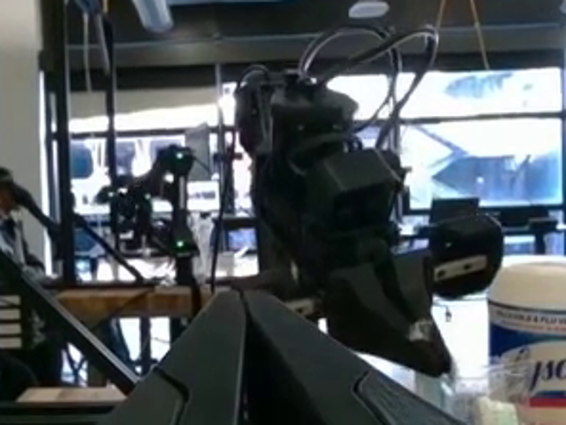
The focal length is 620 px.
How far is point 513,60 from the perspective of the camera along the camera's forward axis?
4.521 meters

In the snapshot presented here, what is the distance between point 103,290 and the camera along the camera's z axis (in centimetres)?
170.5

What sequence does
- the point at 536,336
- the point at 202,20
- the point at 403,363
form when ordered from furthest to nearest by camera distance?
1. the point at 202,20
2. the point at 536,336
3. the point at 403,363

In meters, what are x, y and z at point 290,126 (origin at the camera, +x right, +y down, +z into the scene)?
(0.003, -0.058, 0.425)

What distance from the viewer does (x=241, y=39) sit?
433.3 centimetres

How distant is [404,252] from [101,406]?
0.520m

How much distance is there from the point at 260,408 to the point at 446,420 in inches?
1.35

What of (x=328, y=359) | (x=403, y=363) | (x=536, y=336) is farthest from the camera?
(x=536, y=336)

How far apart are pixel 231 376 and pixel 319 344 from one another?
0.050 ft

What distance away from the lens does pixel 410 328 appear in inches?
14.31

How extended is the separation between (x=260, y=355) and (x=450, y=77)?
467.7cm

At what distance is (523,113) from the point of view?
455.0 cm

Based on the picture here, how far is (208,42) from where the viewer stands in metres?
4.312

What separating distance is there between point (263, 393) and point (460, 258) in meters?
0.379

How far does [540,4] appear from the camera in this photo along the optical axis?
14.766 ft

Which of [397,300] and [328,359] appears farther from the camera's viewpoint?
[397,300]

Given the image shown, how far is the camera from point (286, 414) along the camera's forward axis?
8.1 cm

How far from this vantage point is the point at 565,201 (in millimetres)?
4583

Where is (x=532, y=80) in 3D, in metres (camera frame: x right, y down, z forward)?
(1.693, -0.906, 4.554)

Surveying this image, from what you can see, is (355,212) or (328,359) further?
(355,212)

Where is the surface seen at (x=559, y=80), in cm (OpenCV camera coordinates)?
(186.5, -90.0, 455.1)

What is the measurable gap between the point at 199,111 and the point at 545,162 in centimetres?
243.6
